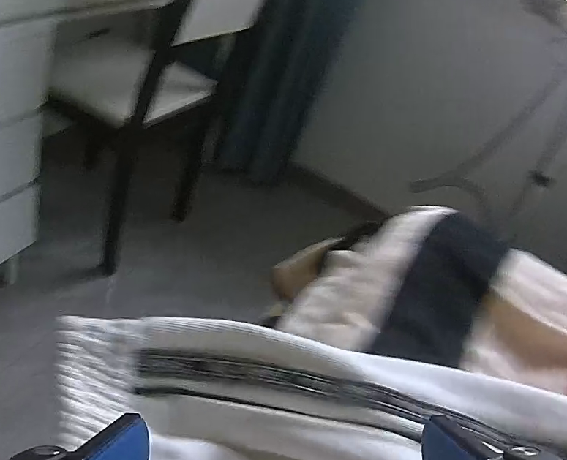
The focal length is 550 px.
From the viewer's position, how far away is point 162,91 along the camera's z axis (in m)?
1.203

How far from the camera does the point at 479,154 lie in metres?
1.545

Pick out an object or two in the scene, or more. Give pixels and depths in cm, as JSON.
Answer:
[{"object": "bed", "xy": [560, 325], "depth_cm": 49.4}]

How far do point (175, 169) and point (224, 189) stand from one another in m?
0.165

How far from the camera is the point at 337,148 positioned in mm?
1756

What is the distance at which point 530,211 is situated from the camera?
5.038ft

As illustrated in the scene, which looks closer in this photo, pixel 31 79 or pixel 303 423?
pixel 303 423

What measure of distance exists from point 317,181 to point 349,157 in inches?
5.34

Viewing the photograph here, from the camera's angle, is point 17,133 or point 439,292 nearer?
point 439,292

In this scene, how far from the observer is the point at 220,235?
4.809 ft

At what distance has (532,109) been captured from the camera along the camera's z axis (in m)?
1.444

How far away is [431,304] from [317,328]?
11.2 cm

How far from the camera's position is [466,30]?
1457 mm

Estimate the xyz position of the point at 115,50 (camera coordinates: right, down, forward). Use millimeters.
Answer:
(-406, -445, 1243)

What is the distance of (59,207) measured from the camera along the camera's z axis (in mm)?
1354

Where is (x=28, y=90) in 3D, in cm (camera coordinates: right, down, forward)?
(-44.2, -25.4, 86.4)

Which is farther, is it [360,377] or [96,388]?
[360,377]

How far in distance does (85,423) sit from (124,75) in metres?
1.062
